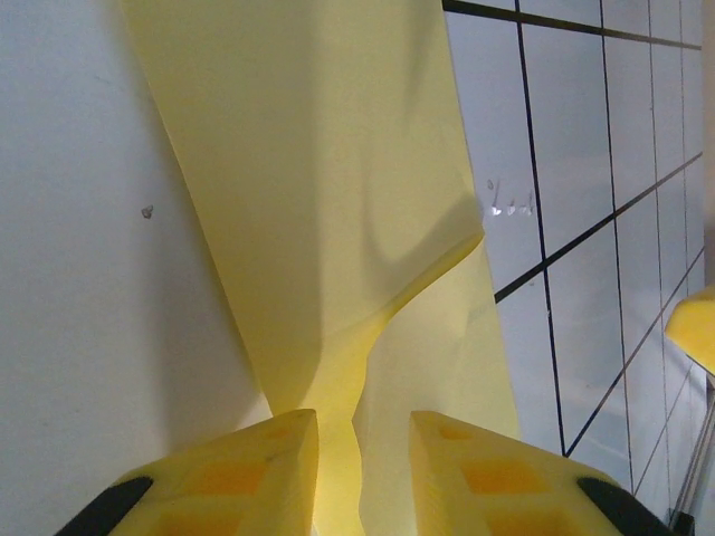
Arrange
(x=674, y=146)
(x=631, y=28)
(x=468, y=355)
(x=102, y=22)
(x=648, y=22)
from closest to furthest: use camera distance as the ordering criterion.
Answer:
(x=102, y=22) → (x=468, y=355) → (x=631, y=28) → (x=648, y=22) → (x=674, y=146)

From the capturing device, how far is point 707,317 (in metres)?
0.172

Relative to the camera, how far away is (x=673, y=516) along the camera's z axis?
0.411 meters

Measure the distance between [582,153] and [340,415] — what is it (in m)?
0.186

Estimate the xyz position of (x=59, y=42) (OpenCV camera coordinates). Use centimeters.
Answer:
(-4.6, -3.5, 6.8)

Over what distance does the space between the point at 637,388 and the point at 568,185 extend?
0.595 feet

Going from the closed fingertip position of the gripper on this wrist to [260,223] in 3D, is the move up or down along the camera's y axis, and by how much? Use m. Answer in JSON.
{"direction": "up", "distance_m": 0.044}

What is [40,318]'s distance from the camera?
6.7 centimetres

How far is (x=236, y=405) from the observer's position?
0.091 m

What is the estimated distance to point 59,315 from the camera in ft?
0.227

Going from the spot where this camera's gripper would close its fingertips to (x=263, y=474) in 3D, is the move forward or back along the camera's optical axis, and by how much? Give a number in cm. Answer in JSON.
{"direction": "back", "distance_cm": 2.4}

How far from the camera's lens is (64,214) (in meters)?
0.069

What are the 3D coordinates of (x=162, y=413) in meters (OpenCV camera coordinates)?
(-0.035, 0.026, 0.081)

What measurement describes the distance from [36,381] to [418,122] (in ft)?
0.359

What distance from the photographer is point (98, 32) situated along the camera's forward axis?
72 millimetres

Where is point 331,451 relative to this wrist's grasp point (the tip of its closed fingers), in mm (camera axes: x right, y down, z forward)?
(-7, 11, 15)

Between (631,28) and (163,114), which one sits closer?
(163,114)

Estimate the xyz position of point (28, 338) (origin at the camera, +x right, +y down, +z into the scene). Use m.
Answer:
(-0.050, 0.010, 0.066)

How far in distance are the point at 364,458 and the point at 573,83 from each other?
0.639 ft

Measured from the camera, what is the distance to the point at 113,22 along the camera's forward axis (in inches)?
2.87

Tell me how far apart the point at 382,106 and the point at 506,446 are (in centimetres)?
8.8

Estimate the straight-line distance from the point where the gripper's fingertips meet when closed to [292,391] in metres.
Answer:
0.018

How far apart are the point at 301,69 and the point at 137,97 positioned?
0.124 ft

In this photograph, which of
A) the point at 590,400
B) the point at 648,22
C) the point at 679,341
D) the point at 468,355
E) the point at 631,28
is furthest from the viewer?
the point at 648,22

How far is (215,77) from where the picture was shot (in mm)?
85

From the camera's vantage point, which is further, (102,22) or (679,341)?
(679,341)

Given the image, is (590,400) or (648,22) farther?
(648,22)
